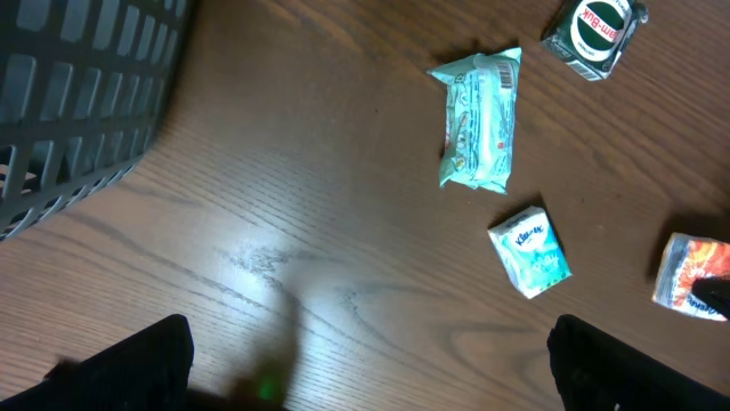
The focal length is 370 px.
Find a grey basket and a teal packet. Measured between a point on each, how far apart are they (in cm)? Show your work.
Grey basket: at (89, 50), depth ≈ 16.9 cm
Teal packet: at (477, 78), depth ≈ 30.0 cm
Offset across the image ≈ 22.0 cm
Depth offset = 30.0 − 16.9 = 13.1 cm
Straight-line distance = √(offset across the image² + depth offset²) = √(22.0² + 13.1²) = 25.6 cm
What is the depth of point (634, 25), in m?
0.306
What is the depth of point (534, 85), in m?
0.339
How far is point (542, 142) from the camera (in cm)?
35.2
